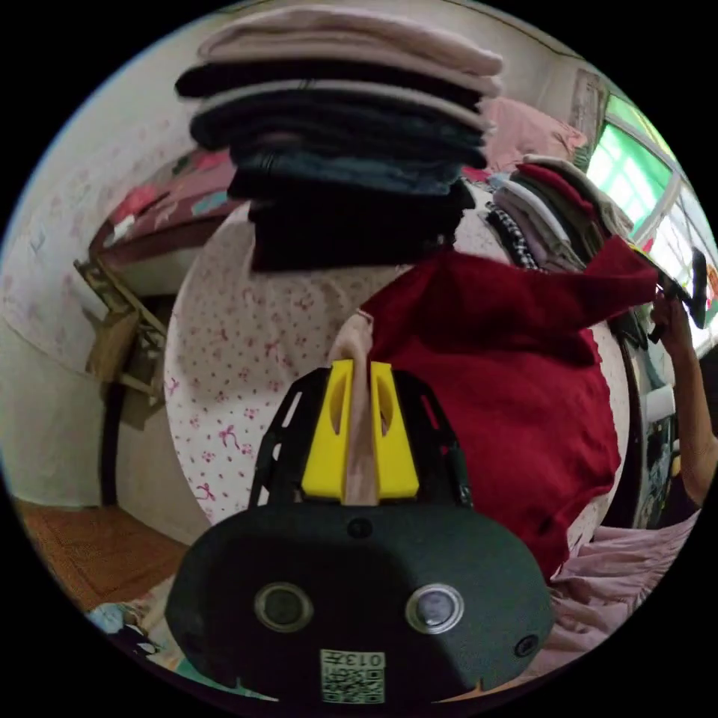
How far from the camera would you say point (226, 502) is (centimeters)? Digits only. 17.4
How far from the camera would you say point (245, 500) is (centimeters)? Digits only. 17.8
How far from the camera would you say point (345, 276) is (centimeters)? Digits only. 29.8
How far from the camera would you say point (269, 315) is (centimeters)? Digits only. 26.0
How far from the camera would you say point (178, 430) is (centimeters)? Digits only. 19.3
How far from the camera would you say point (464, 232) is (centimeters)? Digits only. 39.4
